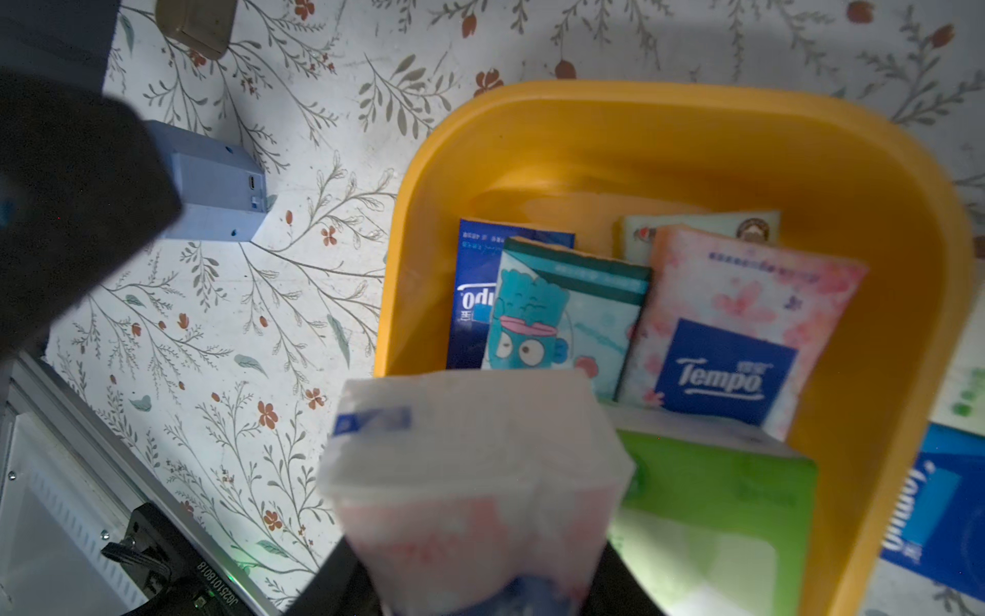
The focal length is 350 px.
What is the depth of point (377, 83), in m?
0.192
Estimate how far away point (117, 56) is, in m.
0.251
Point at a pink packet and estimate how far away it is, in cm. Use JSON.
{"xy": [744, 309], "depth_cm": 10.3}
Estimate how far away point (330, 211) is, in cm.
21.1
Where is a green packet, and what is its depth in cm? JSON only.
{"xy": [709, 531], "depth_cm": 8.9}
